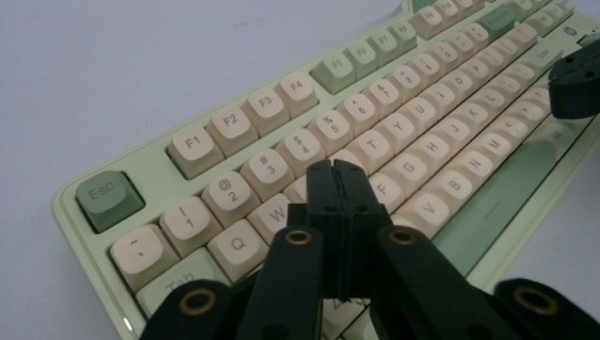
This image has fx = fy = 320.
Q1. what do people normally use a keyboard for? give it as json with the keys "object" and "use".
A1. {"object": "keyboard", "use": "typing text and commands into a computer"}

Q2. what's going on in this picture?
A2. a black gripper is reaching over a pale green keyboard with cream and green keycaps, sitting on a plain pale surface.

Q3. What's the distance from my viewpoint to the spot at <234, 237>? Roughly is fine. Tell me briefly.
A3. It's 12 cm away.

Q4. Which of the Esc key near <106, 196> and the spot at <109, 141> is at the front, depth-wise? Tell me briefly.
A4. The nearer one is the Esc key near <106, 196>.

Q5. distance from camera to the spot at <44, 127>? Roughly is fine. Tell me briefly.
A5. It's about 18 cm away.

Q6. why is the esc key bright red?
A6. it isn't red, the esc key is a muted green.

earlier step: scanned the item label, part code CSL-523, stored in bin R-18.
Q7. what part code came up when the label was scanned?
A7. the part code was CSL-523.

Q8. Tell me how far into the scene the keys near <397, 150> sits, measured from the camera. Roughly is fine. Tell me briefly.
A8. I'd estimate 15 cm.

